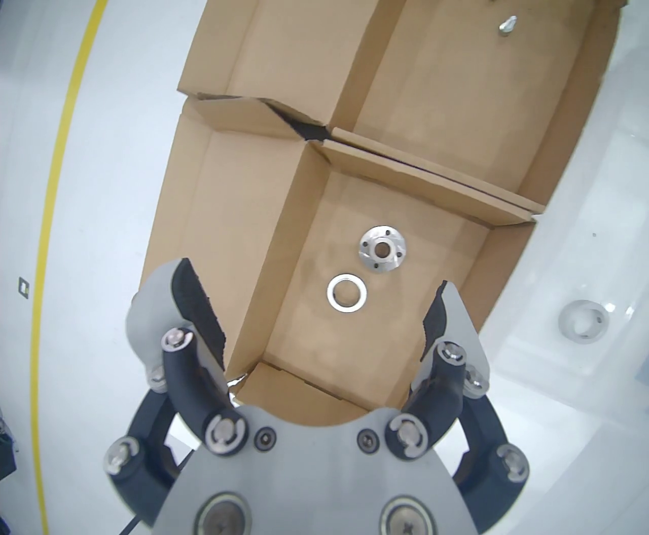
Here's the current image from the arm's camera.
the silver disc at column 382, row 247_width: 5.6 centimeters
less depth (the silver disc at column 382, row 247 vs the cardboard box at column 318, row 142): the cardboard box
